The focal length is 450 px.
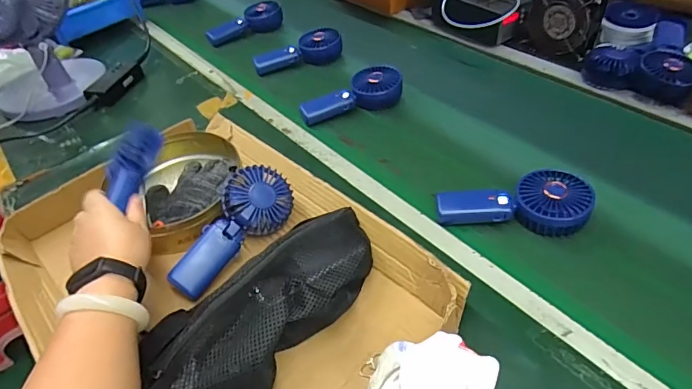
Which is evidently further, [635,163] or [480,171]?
[635,163]

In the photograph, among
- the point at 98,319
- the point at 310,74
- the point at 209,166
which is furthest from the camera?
the point at 310,74

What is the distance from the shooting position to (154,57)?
947 mm

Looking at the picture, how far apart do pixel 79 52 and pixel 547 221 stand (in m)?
1.022

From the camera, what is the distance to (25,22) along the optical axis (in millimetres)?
777

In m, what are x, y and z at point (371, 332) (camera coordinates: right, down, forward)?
(0.027, 0.146, 0.475)

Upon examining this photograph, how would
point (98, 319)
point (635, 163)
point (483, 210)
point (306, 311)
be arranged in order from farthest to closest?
point (635, 163) > point (483, 210) > point (306, 311) > point (98, 319)

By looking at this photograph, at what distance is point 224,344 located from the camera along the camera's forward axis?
16.60 inches

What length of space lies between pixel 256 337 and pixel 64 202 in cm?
37.6

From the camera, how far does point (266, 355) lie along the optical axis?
416 mm

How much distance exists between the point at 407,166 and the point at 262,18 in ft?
1.832

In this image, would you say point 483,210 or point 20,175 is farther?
point 20,175

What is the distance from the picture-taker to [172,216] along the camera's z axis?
0.588 meters

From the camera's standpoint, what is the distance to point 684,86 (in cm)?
67.3

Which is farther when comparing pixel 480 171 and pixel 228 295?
pixel 480 171

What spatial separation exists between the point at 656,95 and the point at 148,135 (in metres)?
0.754

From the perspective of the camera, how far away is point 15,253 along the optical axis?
1.827ft

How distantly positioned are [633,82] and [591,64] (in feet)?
0.249

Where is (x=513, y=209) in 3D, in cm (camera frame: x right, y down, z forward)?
(20.8, 1.8, 56.1)

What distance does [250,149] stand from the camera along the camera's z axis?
0.661m

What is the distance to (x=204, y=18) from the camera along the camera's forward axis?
1180 mm

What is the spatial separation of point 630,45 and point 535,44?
158 millimetres

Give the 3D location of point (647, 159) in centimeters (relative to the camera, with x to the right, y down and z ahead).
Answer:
(47.7, -5.5, 71.4)
